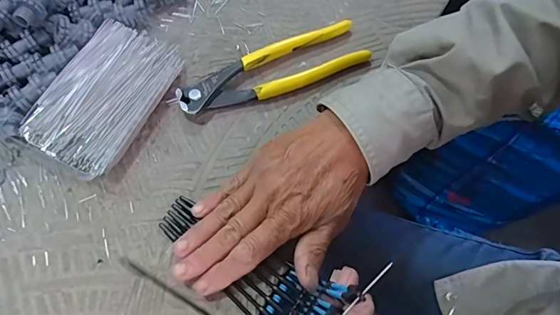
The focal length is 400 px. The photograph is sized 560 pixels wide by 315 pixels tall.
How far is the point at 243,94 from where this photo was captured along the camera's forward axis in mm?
337

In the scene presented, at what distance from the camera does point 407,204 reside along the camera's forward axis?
103.4 centimetres

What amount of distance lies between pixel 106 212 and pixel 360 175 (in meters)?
0.19

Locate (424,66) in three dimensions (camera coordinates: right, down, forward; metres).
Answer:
(0.099, -0.062, 0.274)

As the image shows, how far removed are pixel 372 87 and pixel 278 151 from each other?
0.08 metres

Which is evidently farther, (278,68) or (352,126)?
(278,68)

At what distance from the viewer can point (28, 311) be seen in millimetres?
278

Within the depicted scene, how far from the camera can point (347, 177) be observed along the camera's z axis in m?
0.27

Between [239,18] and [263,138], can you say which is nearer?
[263,138]

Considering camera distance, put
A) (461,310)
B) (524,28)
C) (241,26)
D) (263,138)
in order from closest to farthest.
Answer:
(524,28)
(263,138)
(241,26)
(461,310)

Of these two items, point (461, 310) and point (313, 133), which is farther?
point (461, 310)

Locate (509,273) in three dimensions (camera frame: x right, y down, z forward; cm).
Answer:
(25.5, 12.9, 44.5)

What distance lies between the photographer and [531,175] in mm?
724

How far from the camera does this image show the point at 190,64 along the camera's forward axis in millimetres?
358

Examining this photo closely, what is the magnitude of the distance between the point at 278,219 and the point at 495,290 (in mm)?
308

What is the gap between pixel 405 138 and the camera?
0.896 ft

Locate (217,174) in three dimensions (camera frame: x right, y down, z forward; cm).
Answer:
(-5.0, 1.3, 31.8)

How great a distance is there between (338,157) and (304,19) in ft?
0.54

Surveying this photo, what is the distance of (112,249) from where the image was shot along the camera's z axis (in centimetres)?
29.4

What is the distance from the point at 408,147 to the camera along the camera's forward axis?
27.7 centimetres

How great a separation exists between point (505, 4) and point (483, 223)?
83.5cm

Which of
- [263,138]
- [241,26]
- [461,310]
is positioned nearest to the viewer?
[263,138]

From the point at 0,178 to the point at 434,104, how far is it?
1.104 feet
